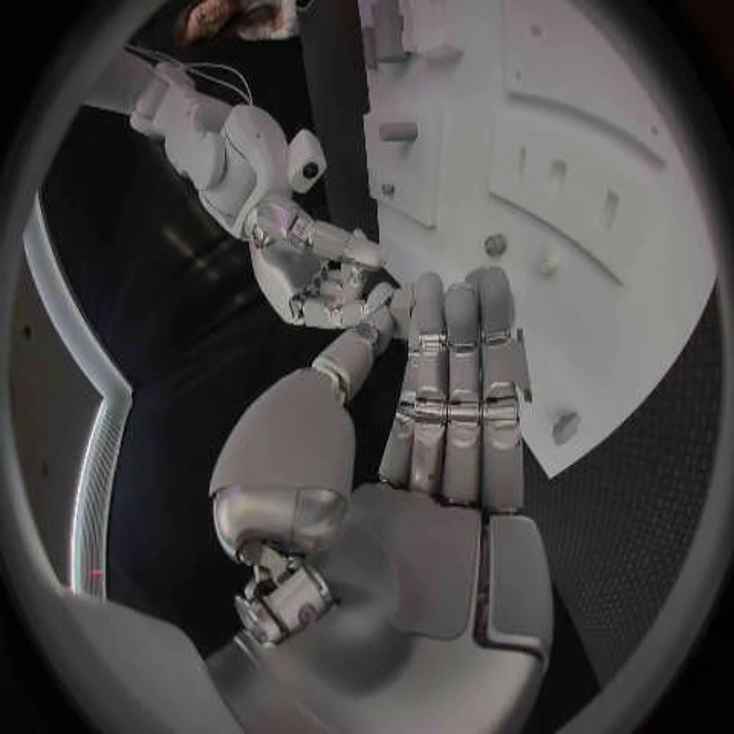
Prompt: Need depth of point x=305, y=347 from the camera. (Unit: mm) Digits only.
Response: 941

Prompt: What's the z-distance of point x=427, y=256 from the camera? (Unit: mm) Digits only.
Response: 248

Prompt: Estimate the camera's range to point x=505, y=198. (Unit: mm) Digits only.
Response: 117

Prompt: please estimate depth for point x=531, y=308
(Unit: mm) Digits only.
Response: 139

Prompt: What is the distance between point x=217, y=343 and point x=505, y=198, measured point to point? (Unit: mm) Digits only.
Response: 1425

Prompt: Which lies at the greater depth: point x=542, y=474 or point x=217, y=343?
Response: point x=217, y=343

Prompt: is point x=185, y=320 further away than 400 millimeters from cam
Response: yes

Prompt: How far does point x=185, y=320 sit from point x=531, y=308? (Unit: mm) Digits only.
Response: 1579

